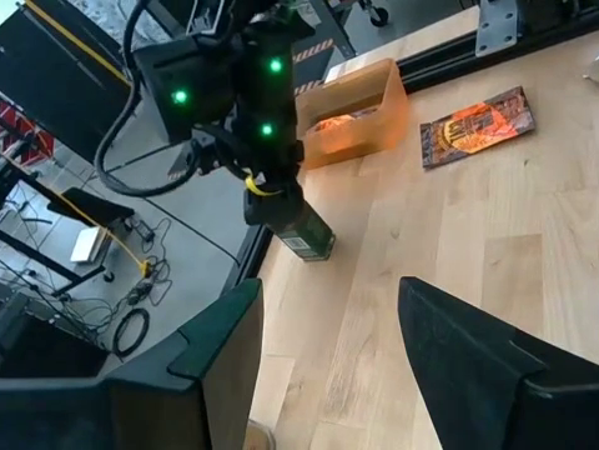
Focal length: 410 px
In this photo, of the spot at x=41, y=191 and the spot at x=310, y=251, the more distant one is the spot at x=41, y=191.
In this photo, of the spot at x=34, y=371 and the spot at x=283, y=41, the more distant one is the spot at x=34, y=371.
In this photo, of the spot at x=335, y=244 and the spot at x=167, y=328, the more distant one is the spot at x=167, y=328.
